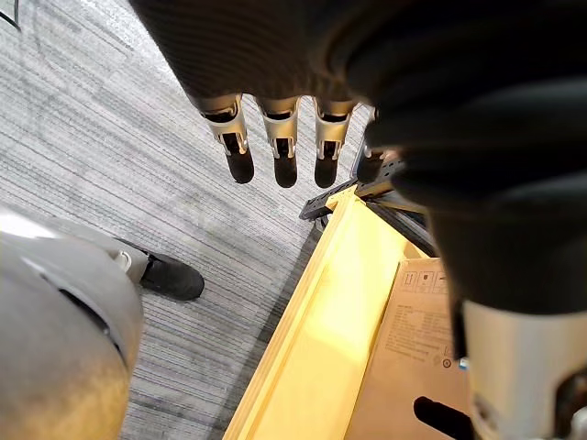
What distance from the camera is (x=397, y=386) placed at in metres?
0.39

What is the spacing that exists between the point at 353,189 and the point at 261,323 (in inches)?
13.16

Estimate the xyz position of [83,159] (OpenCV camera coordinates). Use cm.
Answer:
(-38.3, -11.9, 48.4)

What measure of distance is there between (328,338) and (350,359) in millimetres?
53

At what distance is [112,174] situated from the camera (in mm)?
499

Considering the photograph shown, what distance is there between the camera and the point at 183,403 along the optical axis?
0.50 m

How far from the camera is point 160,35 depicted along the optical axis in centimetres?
6.5

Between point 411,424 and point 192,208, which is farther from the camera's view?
point 192,208

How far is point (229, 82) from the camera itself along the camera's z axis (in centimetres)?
7.9

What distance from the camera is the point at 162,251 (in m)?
0.52

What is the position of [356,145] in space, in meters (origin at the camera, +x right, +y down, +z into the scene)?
(0.152, -0.230, 0.768)

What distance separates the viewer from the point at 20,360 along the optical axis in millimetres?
77

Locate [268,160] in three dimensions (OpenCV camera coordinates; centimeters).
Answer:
(-7.7, -15.5, 64.0)

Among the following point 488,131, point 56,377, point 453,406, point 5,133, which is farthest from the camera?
point 5,133

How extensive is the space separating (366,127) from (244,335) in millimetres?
566

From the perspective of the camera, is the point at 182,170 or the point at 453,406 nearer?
the point at 453,406

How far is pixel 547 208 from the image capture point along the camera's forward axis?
43mm

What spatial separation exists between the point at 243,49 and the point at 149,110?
0.58 metres

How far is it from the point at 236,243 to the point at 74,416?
0.49 m

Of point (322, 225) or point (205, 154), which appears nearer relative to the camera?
point (205, 154)

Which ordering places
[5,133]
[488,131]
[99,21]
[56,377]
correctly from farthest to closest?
[99,21], [5,133], [56,377], [488,131]

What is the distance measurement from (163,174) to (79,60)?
9.76 inches

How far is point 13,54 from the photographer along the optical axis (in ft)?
1.50
